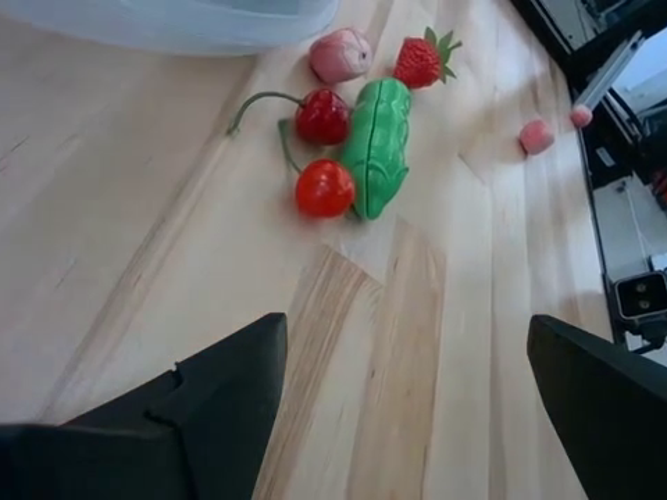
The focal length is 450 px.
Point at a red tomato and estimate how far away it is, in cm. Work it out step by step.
Location: (324, 189)
Endpoints: (296, 188), (353, 188)
Size in pixels = 353 - 296 = 57 px
Actual size ≈ 2.4 cm
Depth = focal length · actual size / size in pixels = 450 · 2.4 / 57 = 18.9 cm
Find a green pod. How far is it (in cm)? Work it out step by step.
Location: (373, 154)
Endpoints: (344, 147), (405, 149)
Size in pixels = √((405 - 344)² + (149 - 147)²) = 61 px
Actual size ≈ 3.1 cm
Depth = focal length · actual size / size in pixels = 450 · 3.1 / 61 = 22.9 cm
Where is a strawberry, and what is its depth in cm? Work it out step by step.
Location: (423, 60)
Endpoints: (399, 53), (446, 63)
Size in pixels = √((446 - 399)² + (63 - 53)²) = 48 px
Actual size ≈ 3.3 cm
Depth = focal length · actual size / size in pixels = 450 · 3.3 / 48 = 30.9 cm
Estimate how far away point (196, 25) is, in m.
0.138
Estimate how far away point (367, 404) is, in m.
0.184
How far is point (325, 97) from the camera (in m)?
0.207
